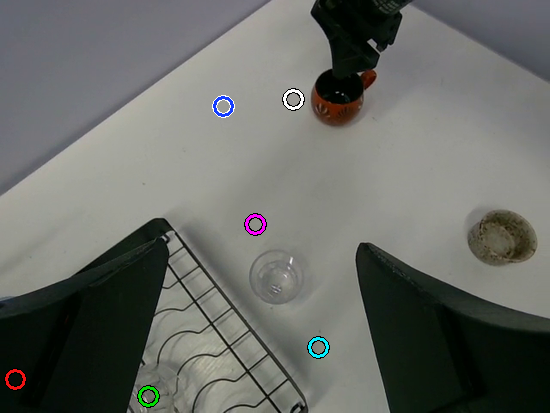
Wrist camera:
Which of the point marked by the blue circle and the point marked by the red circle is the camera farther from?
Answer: point marked by the blue circle
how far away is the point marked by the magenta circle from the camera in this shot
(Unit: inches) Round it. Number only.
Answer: 19
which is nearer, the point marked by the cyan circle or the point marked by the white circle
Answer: point marked by the cyan circle
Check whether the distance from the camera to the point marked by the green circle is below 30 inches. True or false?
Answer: True.
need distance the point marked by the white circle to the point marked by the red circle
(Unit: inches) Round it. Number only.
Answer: 22
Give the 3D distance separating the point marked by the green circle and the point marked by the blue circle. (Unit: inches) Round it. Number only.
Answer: 17
